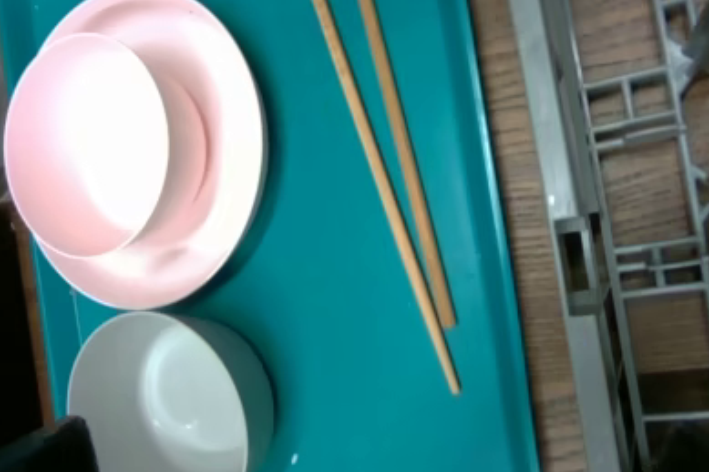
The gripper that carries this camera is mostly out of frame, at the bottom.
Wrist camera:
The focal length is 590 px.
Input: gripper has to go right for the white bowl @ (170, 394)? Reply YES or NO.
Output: NO
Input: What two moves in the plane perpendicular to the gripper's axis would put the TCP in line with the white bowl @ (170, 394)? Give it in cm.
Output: left by 12.4 cm, down by 16.5 cm
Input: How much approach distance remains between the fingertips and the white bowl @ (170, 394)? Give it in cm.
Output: 21.2 cm
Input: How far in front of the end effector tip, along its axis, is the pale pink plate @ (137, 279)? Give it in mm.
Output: 238 mm
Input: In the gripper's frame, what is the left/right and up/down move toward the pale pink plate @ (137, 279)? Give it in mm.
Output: left by 143 mm, down by 100 mm
